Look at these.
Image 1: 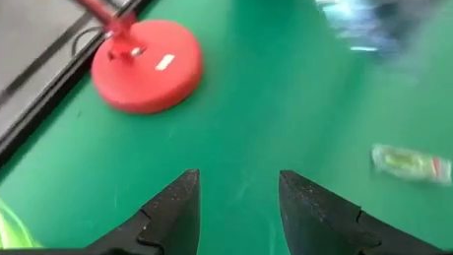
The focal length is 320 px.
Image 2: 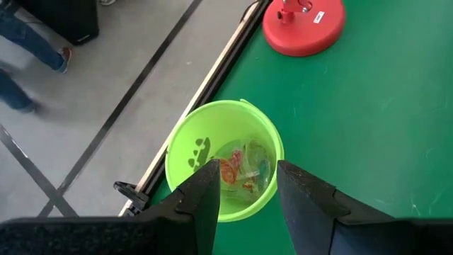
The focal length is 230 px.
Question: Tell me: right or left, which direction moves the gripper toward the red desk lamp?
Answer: right

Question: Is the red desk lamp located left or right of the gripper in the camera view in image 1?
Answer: left

